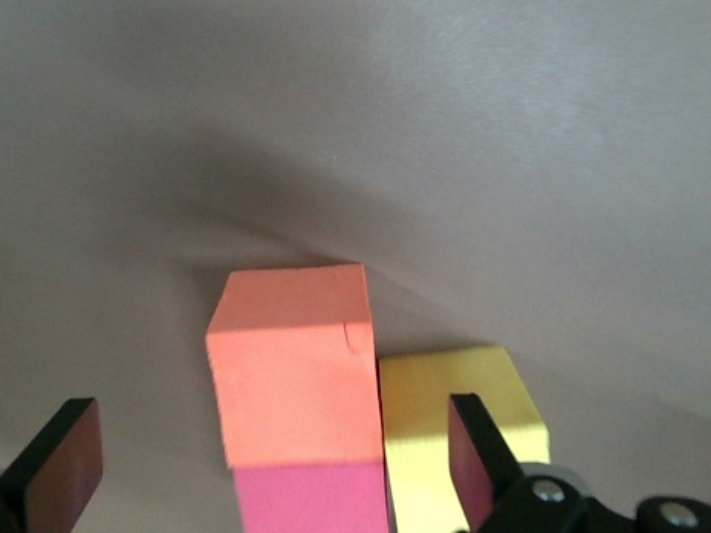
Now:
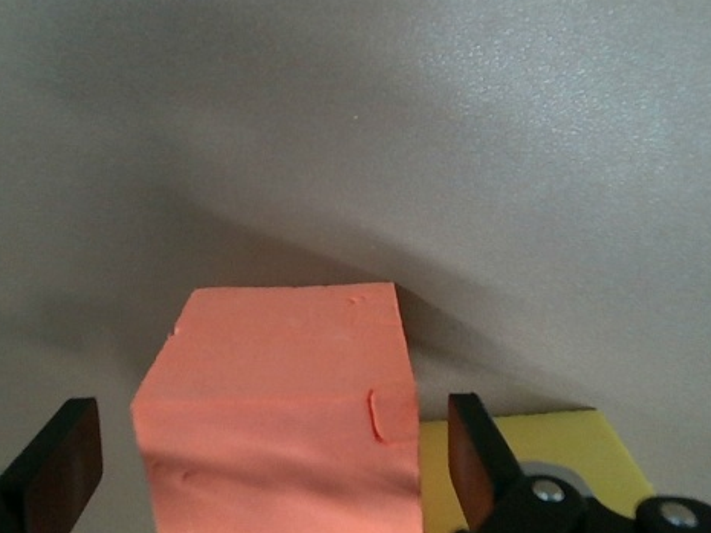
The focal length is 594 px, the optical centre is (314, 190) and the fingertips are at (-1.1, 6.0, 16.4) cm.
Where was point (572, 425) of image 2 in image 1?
[483, 361]
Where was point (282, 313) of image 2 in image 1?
[291, 283]
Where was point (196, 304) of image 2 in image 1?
[234, 280]
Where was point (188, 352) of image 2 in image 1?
[235, 305]
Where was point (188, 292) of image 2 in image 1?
[227, 273]
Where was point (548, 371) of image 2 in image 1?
[461, 314]
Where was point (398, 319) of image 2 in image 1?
[364, 285]
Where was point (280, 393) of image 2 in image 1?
[289, 320]
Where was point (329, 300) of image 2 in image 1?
[321, 275]
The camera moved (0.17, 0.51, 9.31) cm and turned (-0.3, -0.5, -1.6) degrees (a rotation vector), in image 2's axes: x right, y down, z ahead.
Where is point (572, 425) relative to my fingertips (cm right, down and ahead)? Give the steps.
In image 1: (483, 361)
Lens distortion: small
Without the rotation = (483, 361) rotated by (0.3, 0.5, 1.6) degrees = (484, 363)
Shift in x = 484 - 572 = -88 px
Pixels from centre = 484 - 314 = 170 px
Depth = (focal length * move right - pixels from centre * move ahead) / shift = (594 * 0.17 - 170 * 9.31) / (-88) = (100.98 - 1582.7) / (-88) = -1481.72 / (-88) = 16.8 cm
Right of the camera = (x - centre x) * depth / focal length = (572 - 314) * 16.8 / 594 = 7.3 cm
Down from the camera = (y - centre y) * depth / focal length = (425 - 190) * 16.8 / 594 = 6.6 cm
From the fingertips = (right, down, depth) - fingertips = (7.3, 6.6, 16.8) - (-1.1, 6.0, 16.4) = (8.4, 0.6, 0.4) cm
Between the fingers? no
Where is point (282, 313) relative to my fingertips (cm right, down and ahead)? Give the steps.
In image 1: (291, 283)
Lens distortion: small
Without the rotation = (291, 283) rotated by (0.3, 0.5, 1.6) degrees = (294, 279)
Shift in y = 279 - 313 = -34 px
Pixels from centre = 279 - 190 = 89 px
Depth = (focal length * move down - pixels from centre * move ahead) / shift = (594 * 0.51 - 89 * 9.31) / (-34) = (302.94 - 828.59) / (-34) = -525.65 / (-34) = 15.5 cm
Right of the camera = (x - centre x) * depth / focal length = (282 - 314) * 15.5 / 594 = -0.8 cm
Down from the camera = (y - centre y) * depth / focal length = (313 - 190) * 15.5 / 594 = 3.2 cm
From the fingertips = (right, down, depth) - fingertips = (-0.8, 3.2, 15.5) - (-1.1, 6.0, 16.4) = (0.3, -2.8, -0.9) cm
Between the fingers? no
